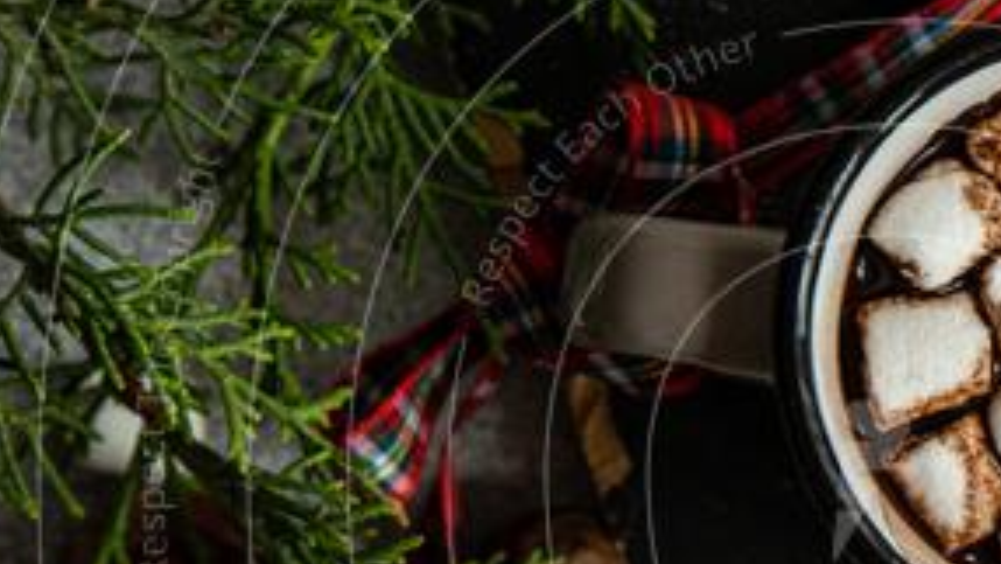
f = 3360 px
Query: In this picture, how far from the camera is the mug handle at (673, 292)?
(A) 16.6 inches
(B) 9.9 inches
Result: (A) 16.6 inches
Query: The spot at (911, 229) — depth?
(A) 25.2 inches
(B) 16.2 inches
(C) 6.7 inches
(D) 10.4 inches
Result: (B) 16.2 inches
Query: What's the camera's distance to the spot at (698, 306)?
(A) 16.6 inches
(B) 23.7 inches
Result: (A) 16.6 inches
Query: How far does the spot at (502, 369) lie from the point of view of this shot?
(A) 18.3 inches
(B) 6.5 inches
(C) 10.9 inches
Result: (A) 18.3 inches
Query: I need to know if the spot at (967, 320) is closer than 7 inches to the camera.
(A) Yes
(B) No
Result: (B) No
Query: Give me the direct distance from the spot at (698, 306) to the spot at (502, 369).
(A) 3.9 inches
(B) 7.6 inches
(C) 2.1 inches
Result: (C) 2.1 inches
Query: How far do you reckon the mug handle at (673, 292) is from the spot at (967, 320)?
(A) 1.5 inches
(B) 0.9 inches
Result: (A) 1.5 inches
